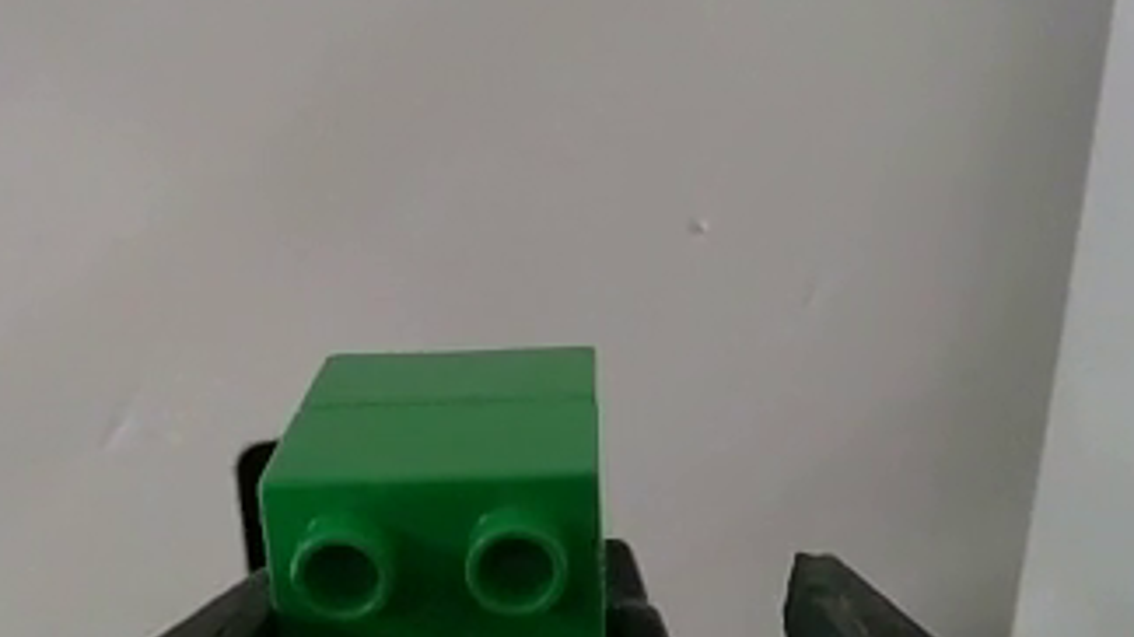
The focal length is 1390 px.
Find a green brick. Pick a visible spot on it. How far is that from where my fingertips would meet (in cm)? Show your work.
Where the fingertips would meet: at (550, 587), depth ~ 14.9 cm
Green brick: at (432, 502), depth ~ 12.3 cm
Ahead = object depth - fingertip depth = 12.3 - 14.9 = -2.6 cm
Right of the fingertips ~ -1.0 cm
Down from the fingertips ~ -1.1 cm
Distance = sqrt(ahead**2 + right**2 + down**2) = sqrt((-2.6)**2 + (-1.0)**2 + (-1.1)**2) = 3.0 cm
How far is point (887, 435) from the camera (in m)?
0.700
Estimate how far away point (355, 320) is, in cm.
67.7
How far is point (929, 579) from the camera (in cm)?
71.3
